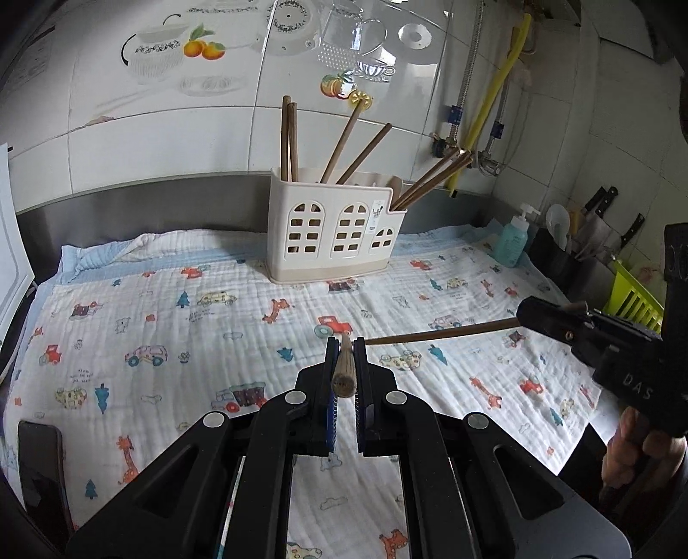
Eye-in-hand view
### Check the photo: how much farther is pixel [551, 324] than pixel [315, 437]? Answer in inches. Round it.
About 2 inches.

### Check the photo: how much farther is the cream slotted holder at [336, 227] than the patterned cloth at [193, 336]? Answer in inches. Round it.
About 3 inches.

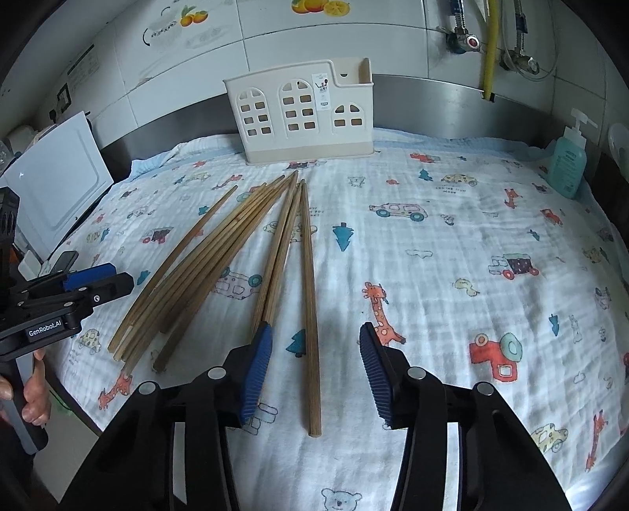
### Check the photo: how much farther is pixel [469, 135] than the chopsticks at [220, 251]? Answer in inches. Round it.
About 6 inches.

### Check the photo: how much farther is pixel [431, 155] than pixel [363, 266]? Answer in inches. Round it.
About 5 inches.

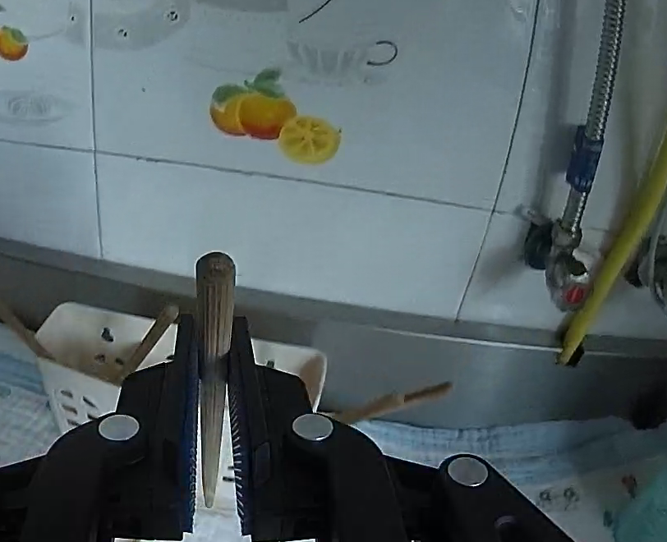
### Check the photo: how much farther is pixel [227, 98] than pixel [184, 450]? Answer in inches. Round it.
About 11 inches.

